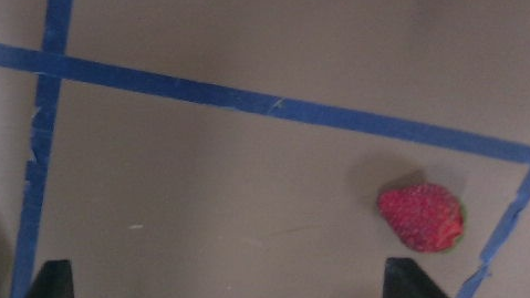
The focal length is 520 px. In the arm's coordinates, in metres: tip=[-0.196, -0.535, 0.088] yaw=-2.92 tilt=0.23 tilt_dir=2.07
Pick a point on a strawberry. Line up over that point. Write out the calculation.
Strawberry: pixel (425, 215)
Where the gripper would land: (205, 153)
Error right in the picture: about 0.097 m
Error up in the picture: about -0.024 m
Picture right, in the arm's axes = (cos(yaw), sin(yaw)) = (cos(-2.92), sin(-2.92)) = (-0.976, -0.220)
Picture up, in the arm's axes = (-sin(yaw), cos(yaw)) = (0.220, -0.976)
Move = error right * picture right + error up * picture up = 0.097 * (-0.976, -0.220) + (-0.024) * (0.220, -0.976) = (-0.100, 0.002) m
Goal = tip + move = (-0.196, -0.535) + (-0.100, 0.002) = (-0.296, -0.533) m
Distance to move = sqrt((-0.100)^2 + 0.002^2) = 0.100 m
Lined up before the move (within 0.02 m)? 0.100 >= 0.02, so no
